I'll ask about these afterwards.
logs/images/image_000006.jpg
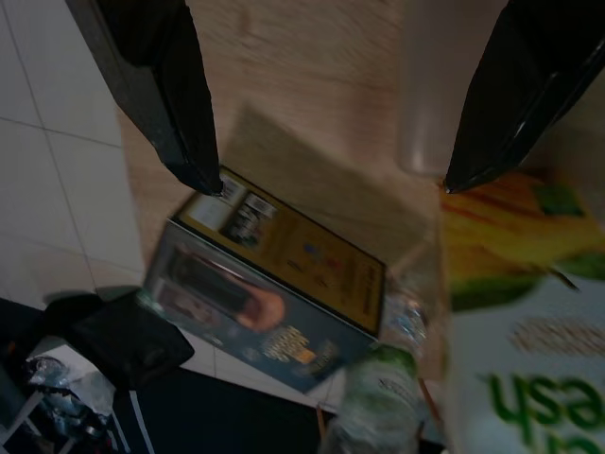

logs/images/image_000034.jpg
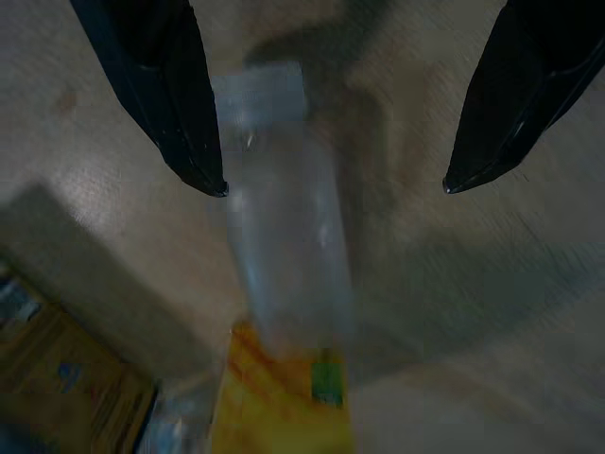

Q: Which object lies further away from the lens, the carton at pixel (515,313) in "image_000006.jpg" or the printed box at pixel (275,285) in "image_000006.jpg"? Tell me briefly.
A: the printed box
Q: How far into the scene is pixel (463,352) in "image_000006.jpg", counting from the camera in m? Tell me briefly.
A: The camera is 0.13 m from pixel (463,352) in "image_000006.jpg".
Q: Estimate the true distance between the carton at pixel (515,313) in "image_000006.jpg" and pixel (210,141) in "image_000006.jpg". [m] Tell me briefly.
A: Around 0.12 m, point to point.
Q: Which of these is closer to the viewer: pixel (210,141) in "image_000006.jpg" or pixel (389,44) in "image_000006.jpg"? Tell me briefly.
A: Pixel (210,141) in "image_000006.jpg", it seems.
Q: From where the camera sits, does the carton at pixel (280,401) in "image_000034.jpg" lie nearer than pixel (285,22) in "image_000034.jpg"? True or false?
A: false
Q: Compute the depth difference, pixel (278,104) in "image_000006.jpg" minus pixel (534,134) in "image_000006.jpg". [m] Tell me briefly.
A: Pixel (278,104) in "image_000006.jpg" is 0.15 m farther back.
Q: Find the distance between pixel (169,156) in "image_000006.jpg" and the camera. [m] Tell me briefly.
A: Approximately 0.08 m.
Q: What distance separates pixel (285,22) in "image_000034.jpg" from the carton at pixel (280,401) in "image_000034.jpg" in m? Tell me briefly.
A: My estimate is 0.16 m.
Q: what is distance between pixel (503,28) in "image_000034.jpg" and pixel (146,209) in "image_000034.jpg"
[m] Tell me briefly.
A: Roughly 0.17 m in a straight line.
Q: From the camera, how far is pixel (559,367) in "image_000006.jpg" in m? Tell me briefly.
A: 0.12 m, roughly.
